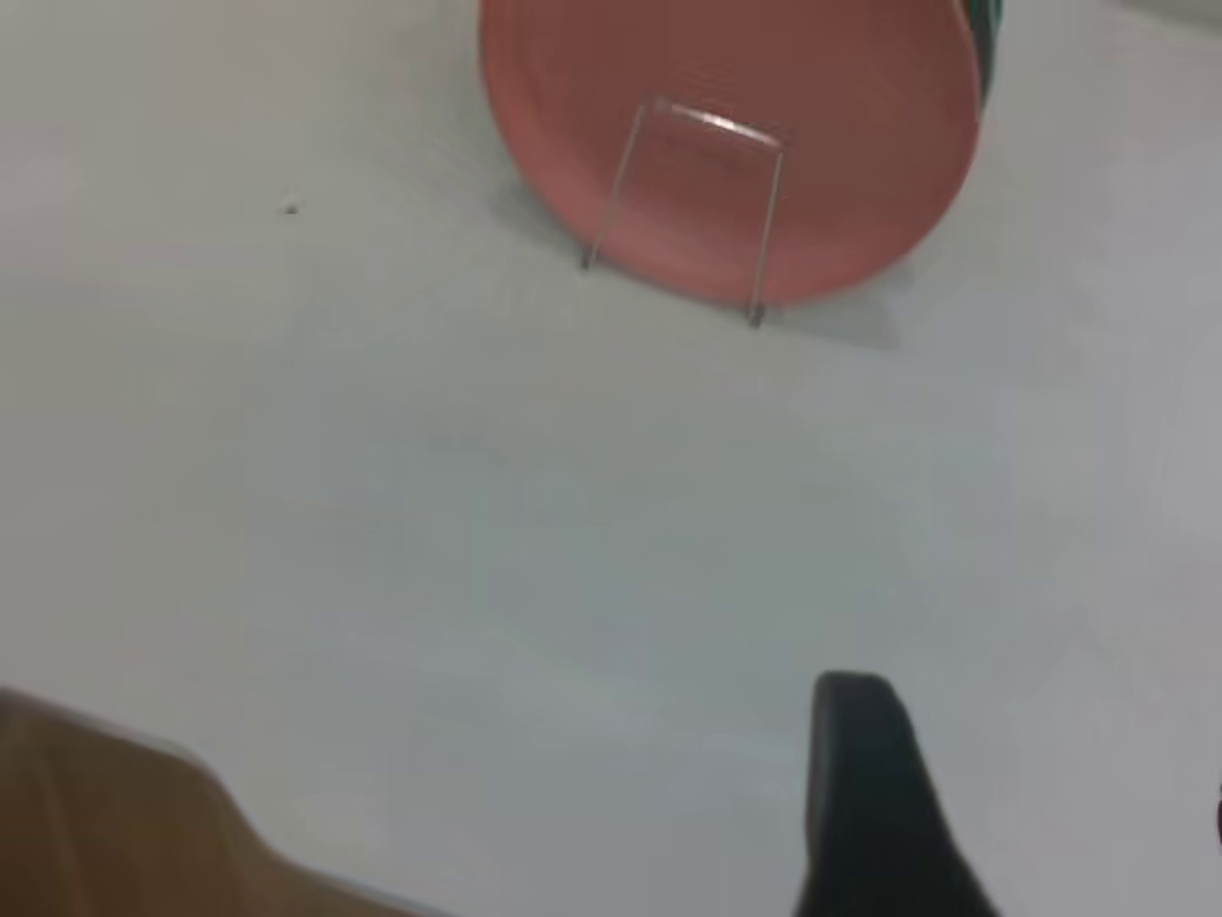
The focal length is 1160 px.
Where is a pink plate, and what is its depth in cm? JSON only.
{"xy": [841, 155], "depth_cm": 52.0}
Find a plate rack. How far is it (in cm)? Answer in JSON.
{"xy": [770, 218], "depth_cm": 54.0}
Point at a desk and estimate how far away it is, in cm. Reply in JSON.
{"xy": [480, 537], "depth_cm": 46.7}
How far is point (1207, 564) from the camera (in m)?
0.503
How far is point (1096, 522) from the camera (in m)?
0.507
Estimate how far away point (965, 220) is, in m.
0.588
